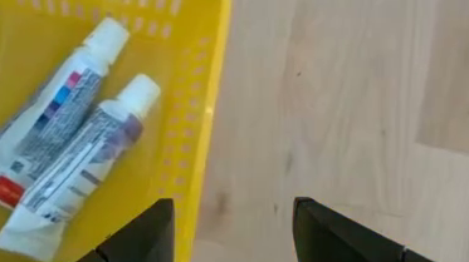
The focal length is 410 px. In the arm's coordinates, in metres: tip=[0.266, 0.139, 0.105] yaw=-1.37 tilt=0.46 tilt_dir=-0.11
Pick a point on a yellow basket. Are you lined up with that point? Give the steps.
Yellow basket: at (210, 106)
Spot straight below the gripper: (200, 202)
Error right in the picture ≈ 0.004 m
Error up in the picture ≈ 0.038 m
Picture right, in the arm's axes = (cos(yaw), sin(yaw)) = (cos(-1.37), sin(-1.37)) = (0.199, -0.980)
Picture up, in the arm's axes = (-sin(yaw), cos(yaw)) = (0.980, 0.199)
Move = error right × picture right + error up × picture up = 0.004 × (0.199, -0.980) + 0.038 × (0.980, 0.199) = (0.038, 0.004) m
Goal = tip + move = (0.266, 0.139) + (0.038, 0.004) = (0.304, 0.143) m
Length of the move = √(0.038² + 0.004²) = 0.038 m
Lined up (within 0.02 m)? 0.038 ≥ 0.02, so no
